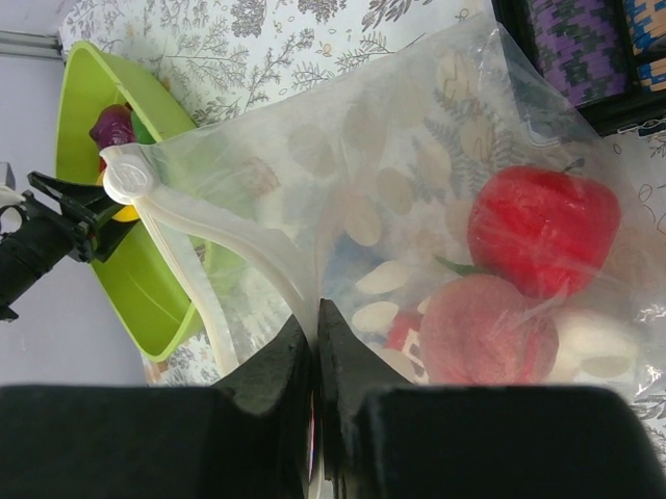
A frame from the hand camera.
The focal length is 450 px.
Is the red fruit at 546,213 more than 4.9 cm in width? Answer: yes
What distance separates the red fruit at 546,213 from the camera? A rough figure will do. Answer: About 24 cm.
